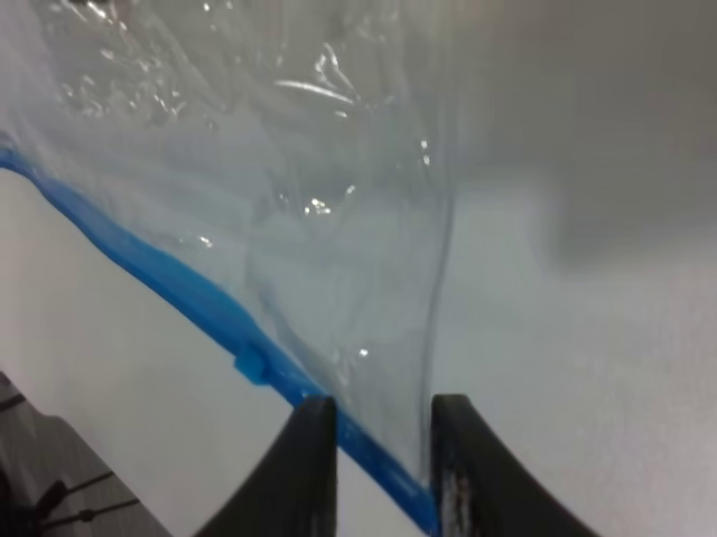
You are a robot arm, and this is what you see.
1. What's the camera's distance to the spot at <696, 279>? Measure in inches. Reply in plain English.
Its depth is about 4.8 inches.
2. Guess how far the spot at <595, 285> is from the lens. Measure in inches. Reply in plain English.
It's 5.3 inches away.
3. How far is the spot at <696, 279> located from the spot at <595, 285>? Measure in inches. Reply in plain English.
They're about 0.7 inches apart.
4. What's the camera-distance offset of the spot at <576, 461> beyond the spot at <685, 85>? Measure in inches. Reply in plain English.
I'd say 1.5 inches.
5. How far do you reckon the spot at <621, 370> is from the spot at <620, 444>? Measure in inches. Reply in plain English.
Roughly 0.7 inches in a straight line.
